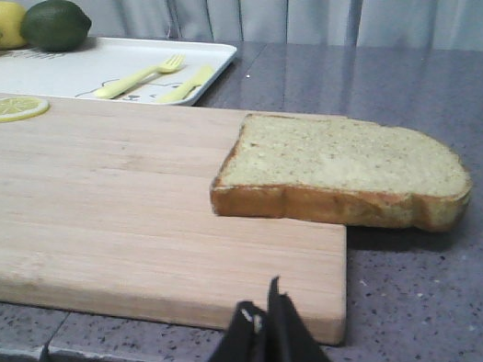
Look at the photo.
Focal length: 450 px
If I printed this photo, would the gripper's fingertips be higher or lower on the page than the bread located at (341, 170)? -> lower
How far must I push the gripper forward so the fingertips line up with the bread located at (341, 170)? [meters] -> 0.15 m
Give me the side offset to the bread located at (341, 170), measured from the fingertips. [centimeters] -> 4 cm right
